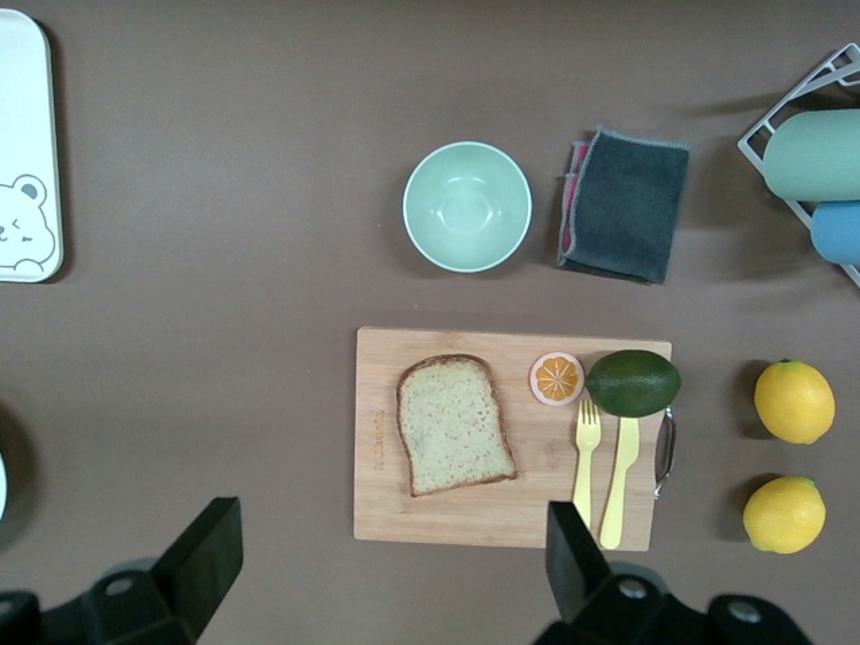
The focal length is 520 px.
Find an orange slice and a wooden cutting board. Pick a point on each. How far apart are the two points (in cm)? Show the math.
Orange slice: pixel (556, 379), depth ~ 54.1 cm
Wooden cutting board: pixel (503, 513), depth ~ 56.8 cm
Offset across the image ~ 15.9 cm
Depth offset = 56.8 - 54.1 = 2.7 cm
Total distance = sqrt(offset across the image**2 + depth offset**2) = sqrt(15.9**2 + 2.7**2) = 16.1 cm
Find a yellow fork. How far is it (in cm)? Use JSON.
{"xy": [589, 415], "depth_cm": 54.4}
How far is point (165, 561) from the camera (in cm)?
11.6
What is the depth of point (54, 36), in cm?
52.1
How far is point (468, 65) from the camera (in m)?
0.517
